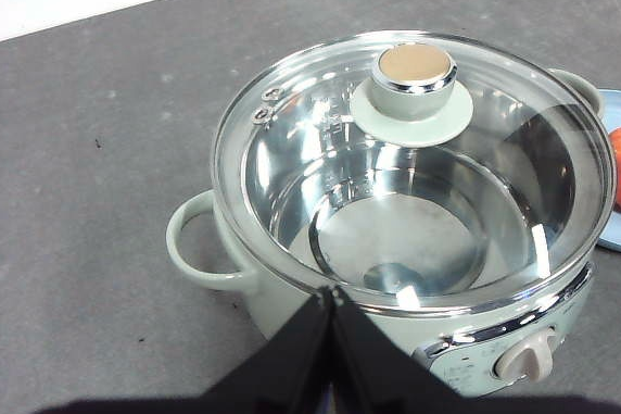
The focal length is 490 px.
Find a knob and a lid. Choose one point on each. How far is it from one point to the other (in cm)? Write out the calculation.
Knob: pixel (528, 359), depth ≈ 26.5 cm
Lid: pixel (463, 212), depth ≈ 38.2 cm
Difference in the image plane ≈ 7.6 cm
Depth difference = 38.2 - 26.5 = 11.7 cm
Distance = √(difference in the image plane² + depth difference²) = √(7.6² + 11.7²) = 14.0 cm
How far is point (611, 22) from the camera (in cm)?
62.5
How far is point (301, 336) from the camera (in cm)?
10.0
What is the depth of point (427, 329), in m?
0.24
